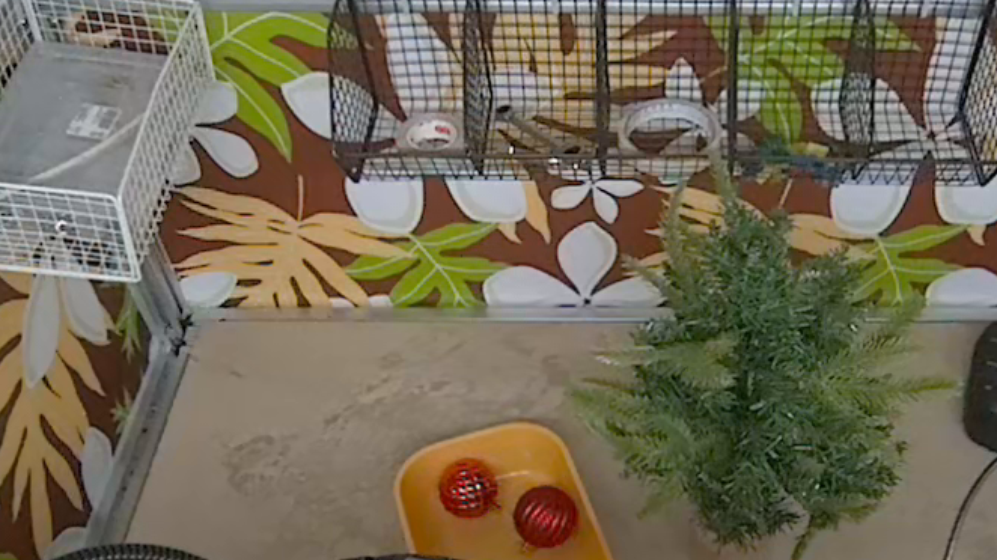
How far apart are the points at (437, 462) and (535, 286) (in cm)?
27.6
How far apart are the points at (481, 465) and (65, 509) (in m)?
0.41
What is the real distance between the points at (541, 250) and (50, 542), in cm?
56.4
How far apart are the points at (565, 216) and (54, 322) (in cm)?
50.7
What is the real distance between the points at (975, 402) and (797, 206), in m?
0.27
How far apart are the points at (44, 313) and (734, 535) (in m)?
0.67
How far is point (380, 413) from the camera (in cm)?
114.8
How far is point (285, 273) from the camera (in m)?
1.23
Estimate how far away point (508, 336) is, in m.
1.23
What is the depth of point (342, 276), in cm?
123.2
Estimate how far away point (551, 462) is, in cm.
103.4
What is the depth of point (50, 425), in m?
1.03
